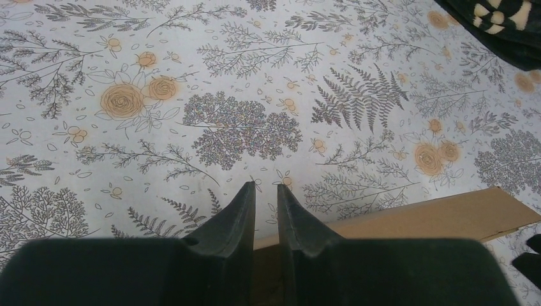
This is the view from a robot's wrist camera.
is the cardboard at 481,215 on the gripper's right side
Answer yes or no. yes
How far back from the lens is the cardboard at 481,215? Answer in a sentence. The distance from the camera to the cardboard at 481,215 is 16.3 centimeters.
